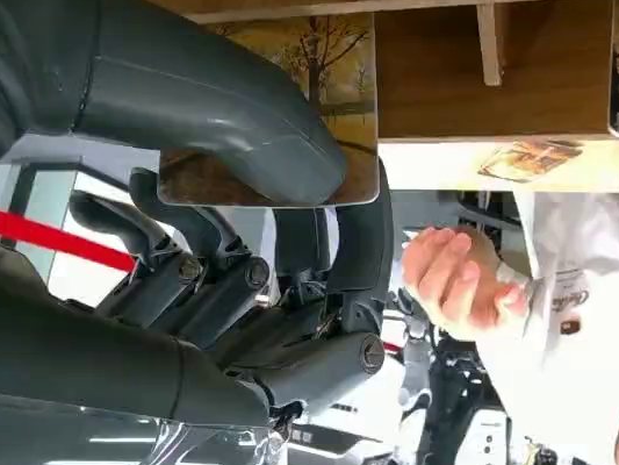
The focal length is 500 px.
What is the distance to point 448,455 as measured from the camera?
71.03 inches

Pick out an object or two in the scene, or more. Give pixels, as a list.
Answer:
- card (309, 77)

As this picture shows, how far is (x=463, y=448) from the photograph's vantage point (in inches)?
71.23

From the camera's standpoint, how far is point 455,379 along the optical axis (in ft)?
6.27

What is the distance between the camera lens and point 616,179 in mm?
480

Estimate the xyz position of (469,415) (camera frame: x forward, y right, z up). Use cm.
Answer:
(184.7, 60.5, -69.0)

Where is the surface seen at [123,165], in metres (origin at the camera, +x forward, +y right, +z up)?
(3.199, -1.147, 0.414)

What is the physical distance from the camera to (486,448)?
1.84 meters

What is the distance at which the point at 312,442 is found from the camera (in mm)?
7157

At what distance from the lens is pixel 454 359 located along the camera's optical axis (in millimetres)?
1931

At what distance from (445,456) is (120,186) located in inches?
106.90

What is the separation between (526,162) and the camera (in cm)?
47.0
